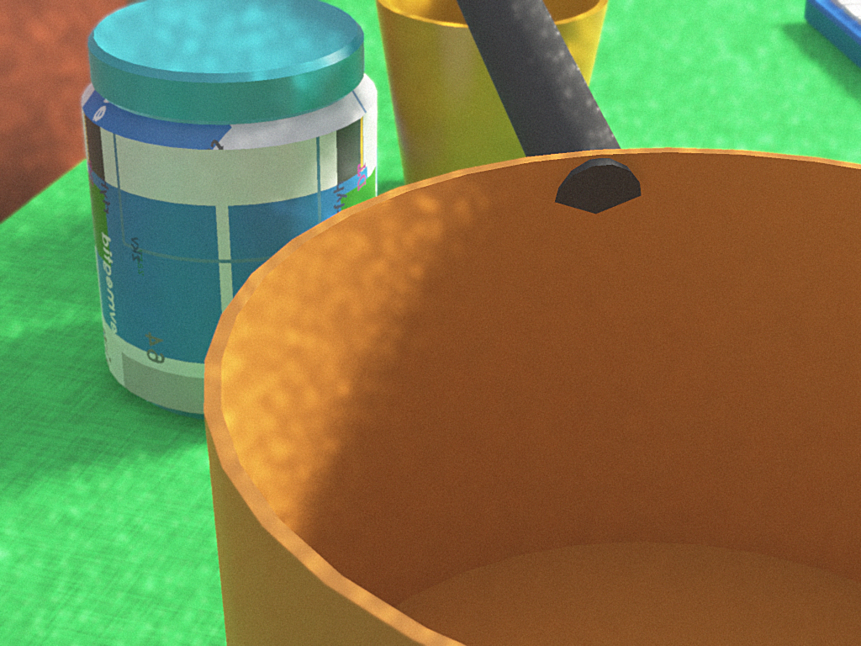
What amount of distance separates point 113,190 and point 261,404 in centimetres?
15.3

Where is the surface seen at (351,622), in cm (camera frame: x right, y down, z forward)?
(-1.1, 4.3, 22.4)

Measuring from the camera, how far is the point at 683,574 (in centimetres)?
40.8

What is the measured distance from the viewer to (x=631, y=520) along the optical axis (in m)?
0.417

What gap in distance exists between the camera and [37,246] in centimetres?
58.2

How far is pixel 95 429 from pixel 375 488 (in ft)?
0.436

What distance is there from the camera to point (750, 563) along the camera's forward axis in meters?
0.412

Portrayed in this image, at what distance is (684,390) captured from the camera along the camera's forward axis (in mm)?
398

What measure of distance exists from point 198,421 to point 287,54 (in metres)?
0.116

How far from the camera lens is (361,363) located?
355 mm

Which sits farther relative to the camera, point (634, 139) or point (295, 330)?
point (634, 139)

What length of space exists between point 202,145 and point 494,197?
103 millimetres

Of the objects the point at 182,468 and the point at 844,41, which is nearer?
the point at 182,468

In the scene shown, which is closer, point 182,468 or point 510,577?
point 510,577

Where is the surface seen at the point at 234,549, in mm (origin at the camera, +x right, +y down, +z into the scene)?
(-32, 37, 257)

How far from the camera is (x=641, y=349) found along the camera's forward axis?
393mm

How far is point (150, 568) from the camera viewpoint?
414 mm
